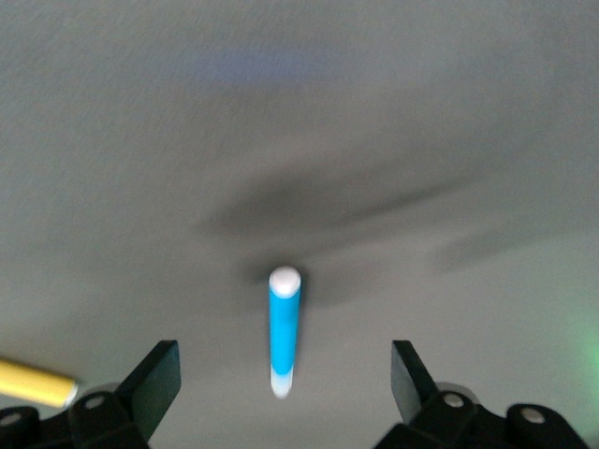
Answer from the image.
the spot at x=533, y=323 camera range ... 24 cm.
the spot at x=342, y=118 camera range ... 13 cm.
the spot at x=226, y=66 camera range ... 11 cm.
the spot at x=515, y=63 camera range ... 12 cm.
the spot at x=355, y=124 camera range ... 13 cm.
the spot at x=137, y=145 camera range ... 13 cm.
